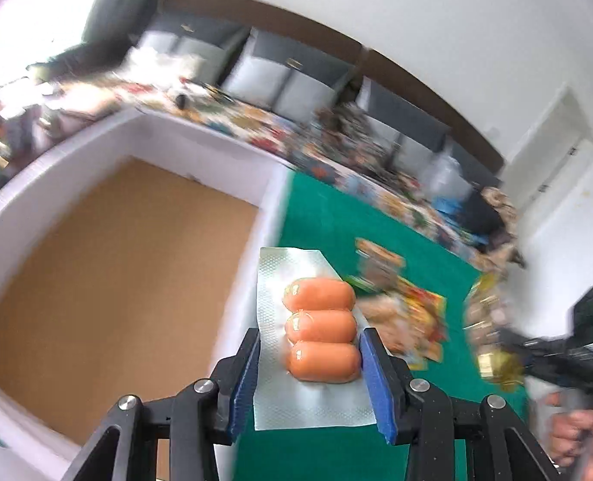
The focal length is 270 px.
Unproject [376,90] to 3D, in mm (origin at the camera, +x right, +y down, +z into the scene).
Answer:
(400, -791, 1176)

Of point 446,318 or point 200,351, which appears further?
point 446,318

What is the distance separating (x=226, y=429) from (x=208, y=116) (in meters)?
1.011

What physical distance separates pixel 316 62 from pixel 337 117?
1.034 ft

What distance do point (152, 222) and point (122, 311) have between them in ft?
0.491

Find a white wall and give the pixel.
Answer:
(458, 35)

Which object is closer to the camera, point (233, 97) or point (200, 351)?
point (200, 351)

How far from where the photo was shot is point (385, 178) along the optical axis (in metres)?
1.101

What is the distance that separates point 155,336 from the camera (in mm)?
244

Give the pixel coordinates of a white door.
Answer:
[566, 152]

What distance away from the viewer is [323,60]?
1098 millimetres

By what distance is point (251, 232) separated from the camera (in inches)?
16.90

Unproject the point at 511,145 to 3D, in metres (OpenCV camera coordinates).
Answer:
(1.525, -0.745, 1.356)

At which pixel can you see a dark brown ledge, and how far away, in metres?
[413, 82], 1.199 metres

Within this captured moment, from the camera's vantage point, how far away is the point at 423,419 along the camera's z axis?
0.176 ft

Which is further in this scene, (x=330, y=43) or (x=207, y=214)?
(x=330, y=43)

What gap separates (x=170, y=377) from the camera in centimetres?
22.2

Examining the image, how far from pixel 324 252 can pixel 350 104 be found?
1.041 metres

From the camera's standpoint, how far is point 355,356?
0.105 meters

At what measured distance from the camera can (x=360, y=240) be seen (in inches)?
22.30
